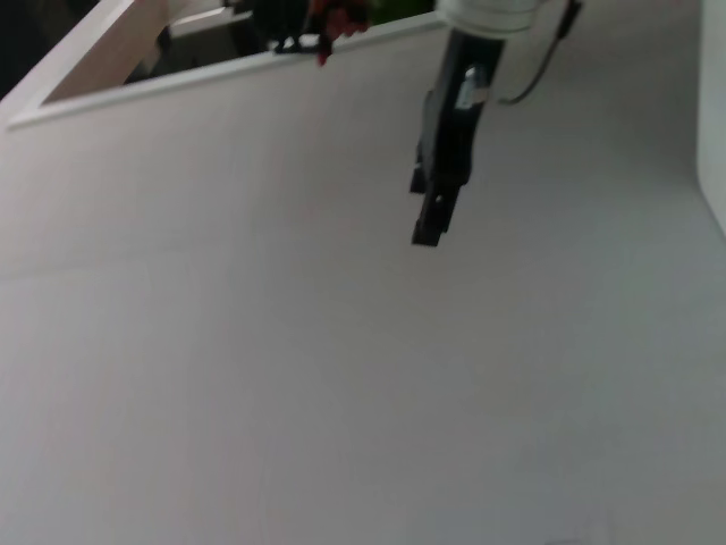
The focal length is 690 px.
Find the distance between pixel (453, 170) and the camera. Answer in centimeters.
43 cm
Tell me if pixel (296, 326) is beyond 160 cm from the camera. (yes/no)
No
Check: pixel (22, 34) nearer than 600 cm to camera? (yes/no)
Yes
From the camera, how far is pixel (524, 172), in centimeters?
86 cm
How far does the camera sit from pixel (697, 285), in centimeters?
66 cm
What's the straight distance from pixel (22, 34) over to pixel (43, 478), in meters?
2.51 m
